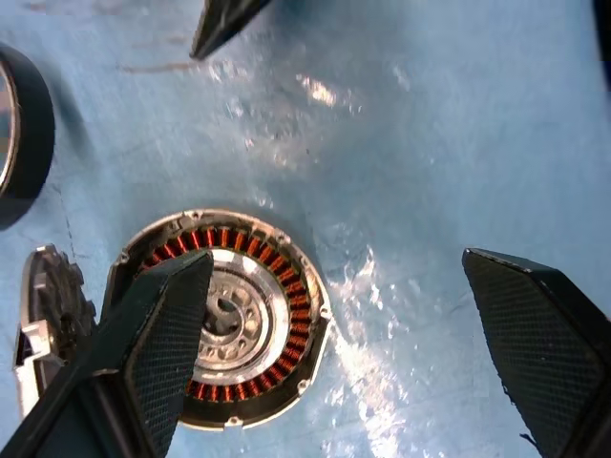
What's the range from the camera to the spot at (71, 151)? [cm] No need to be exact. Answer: 18cm
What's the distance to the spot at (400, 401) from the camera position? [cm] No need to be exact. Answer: 19cm
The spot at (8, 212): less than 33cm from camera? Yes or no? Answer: Yes
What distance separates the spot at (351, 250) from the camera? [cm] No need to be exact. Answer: 18cm
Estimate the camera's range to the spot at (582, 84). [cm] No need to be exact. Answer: 16cm
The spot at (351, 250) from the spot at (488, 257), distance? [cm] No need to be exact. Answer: 9cm
